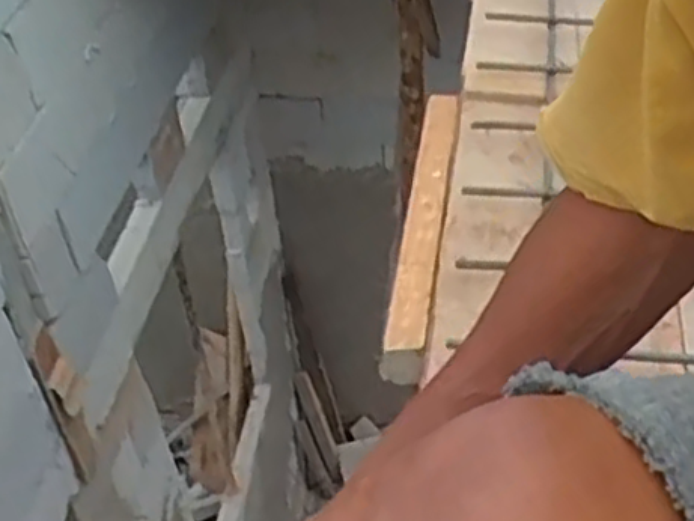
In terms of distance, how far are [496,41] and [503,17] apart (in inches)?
2.60

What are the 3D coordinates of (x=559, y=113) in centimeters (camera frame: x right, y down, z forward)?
(10.5, -7.2, 45.2)

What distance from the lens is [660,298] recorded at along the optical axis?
19.12 inches

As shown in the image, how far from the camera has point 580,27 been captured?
4.510 ft

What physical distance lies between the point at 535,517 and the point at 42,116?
2093 mm

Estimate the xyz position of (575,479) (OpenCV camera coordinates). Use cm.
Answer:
(7.3, 7.0, 29.6)

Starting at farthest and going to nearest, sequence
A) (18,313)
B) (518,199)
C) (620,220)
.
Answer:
(18,313) → (518,199) → (620,220)

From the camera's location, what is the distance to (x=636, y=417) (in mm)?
320

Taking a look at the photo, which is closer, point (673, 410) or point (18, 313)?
point (673, 410)

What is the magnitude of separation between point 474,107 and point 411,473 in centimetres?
97.1

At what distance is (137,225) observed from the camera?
288.1cm

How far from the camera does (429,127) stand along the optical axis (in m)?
1.222

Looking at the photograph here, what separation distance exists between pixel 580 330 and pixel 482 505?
0.686ft

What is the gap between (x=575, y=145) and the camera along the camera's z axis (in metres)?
0.445

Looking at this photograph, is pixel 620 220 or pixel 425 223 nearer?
pixel 620 220

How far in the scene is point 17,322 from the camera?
2.101 m

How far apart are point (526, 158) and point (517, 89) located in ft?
0.573

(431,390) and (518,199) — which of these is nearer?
(431,390)

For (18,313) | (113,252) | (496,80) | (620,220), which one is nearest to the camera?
(620,220)

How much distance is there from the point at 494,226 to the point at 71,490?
1.593 m

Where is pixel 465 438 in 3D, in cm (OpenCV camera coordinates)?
(4.1, 6.0, 31.8)

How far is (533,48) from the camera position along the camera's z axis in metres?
1.367

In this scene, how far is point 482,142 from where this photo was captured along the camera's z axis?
1.203 m
